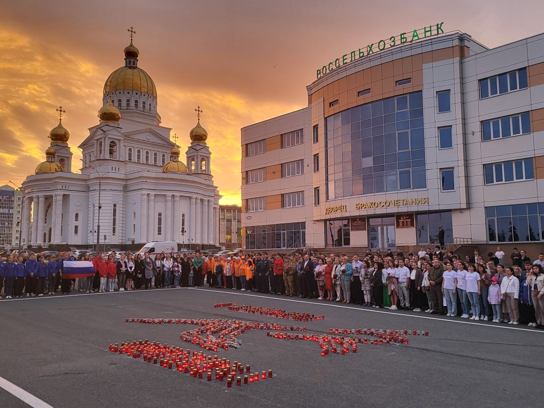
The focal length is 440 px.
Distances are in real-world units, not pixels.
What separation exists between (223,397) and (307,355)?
3.11m

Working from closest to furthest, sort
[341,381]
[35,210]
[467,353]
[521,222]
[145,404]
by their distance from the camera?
1. [145,404]
2. [341,381]
3. [467,353]
4. [521,222]
5. [35,210]

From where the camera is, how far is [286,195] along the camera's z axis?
47.7 meters

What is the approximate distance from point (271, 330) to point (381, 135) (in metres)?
27.0

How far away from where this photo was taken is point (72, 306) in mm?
17288

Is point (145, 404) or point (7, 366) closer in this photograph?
point (145, 404)

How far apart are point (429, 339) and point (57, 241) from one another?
231ft

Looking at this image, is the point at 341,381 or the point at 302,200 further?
the point at 302,200

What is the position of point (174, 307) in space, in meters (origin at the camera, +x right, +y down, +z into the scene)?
(-3.74, 3.96, 16.98)

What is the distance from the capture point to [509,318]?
1388 centimetres

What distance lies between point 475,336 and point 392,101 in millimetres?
27461

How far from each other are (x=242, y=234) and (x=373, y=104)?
2338cm

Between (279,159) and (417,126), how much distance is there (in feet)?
58.7

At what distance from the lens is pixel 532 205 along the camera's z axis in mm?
29701

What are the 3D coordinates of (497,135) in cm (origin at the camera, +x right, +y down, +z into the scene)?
(1620, -488, 3169)

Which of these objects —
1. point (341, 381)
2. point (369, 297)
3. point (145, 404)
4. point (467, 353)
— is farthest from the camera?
point (369, 297)

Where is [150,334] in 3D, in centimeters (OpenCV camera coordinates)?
(-309, 332, 1124)

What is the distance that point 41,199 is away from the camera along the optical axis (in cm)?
7342

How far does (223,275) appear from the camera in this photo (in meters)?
26.6

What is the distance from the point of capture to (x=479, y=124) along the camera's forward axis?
32.5 metres

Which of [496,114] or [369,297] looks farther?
[496,114]

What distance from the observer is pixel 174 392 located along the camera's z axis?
650 cm

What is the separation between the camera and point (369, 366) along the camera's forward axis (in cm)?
818
